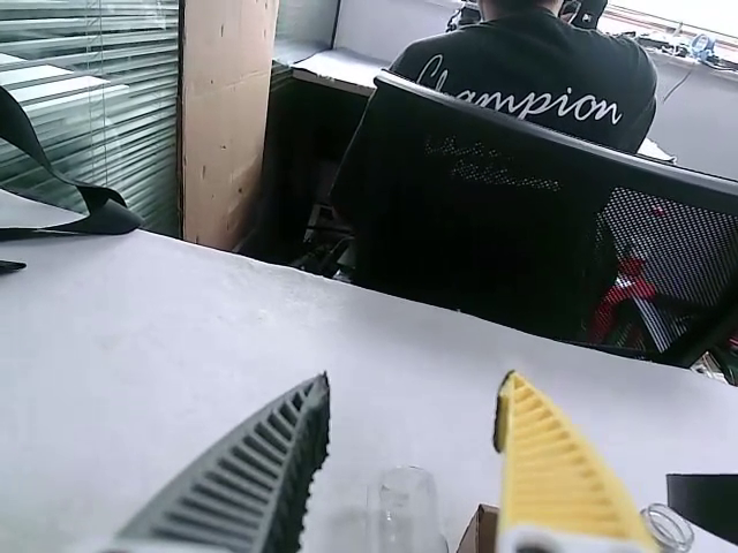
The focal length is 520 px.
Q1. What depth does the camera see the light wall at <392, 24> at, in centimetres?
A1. 169.4 centimetres

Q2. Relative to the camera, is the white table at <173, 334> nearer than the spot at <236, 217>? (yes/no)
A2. yes

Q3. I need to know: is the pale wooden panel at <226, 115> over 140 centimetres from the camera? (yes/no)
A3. no

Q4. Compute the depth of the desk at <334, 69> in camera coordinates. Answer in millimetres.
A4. 1443 millimetres

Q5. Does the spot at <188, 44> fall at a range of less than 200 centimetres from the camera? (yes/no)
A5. yes

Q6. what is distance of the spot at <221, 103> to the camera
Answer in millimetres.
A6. 1032 millimetres

